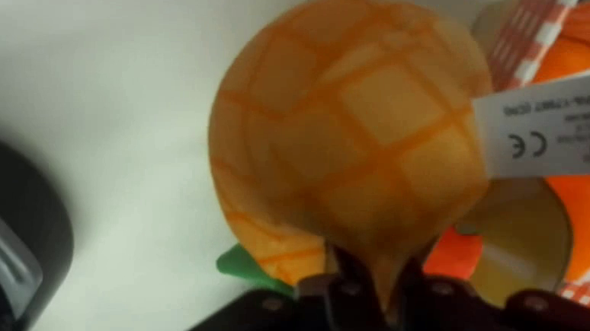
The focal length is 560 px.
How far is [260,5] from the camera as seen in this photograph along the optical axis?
9.68 inches

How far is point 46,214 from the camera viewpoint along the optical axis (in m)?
0.252

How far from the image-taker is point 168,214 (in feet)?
0.959

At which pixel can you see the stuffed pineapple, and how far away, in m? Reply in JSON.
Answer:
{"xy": [347, 125], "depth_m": 0.153}

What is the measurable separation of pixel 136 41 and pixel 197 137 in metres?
0.053

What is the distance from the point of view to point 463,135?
15.0cm

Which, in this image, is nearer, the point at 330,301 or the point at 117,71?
the point at 330,301

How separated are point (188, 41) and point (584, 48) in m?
0.163

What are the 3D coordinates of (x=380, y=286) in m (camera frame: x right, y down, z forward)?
(0.022, 0.032, 0.147)

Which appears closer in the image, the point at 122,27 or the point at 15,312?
the point at 15,312

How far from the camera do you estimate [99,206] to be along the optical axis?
28.9cm

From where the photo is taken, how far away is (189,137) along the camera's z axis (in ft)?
0.895

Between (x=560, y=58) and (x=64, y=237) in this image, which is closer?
(x=560, y=58)

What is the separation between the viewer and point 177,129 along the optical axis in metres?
0.271

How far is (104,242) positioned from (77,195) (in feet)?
0.101

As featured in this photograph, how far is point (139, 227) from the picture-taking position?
0.295m

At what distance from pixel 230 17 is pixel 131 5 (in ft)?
0.143

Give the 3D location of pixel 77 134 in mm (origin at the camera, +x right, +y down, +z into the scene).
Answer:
(-107, -15, 270)
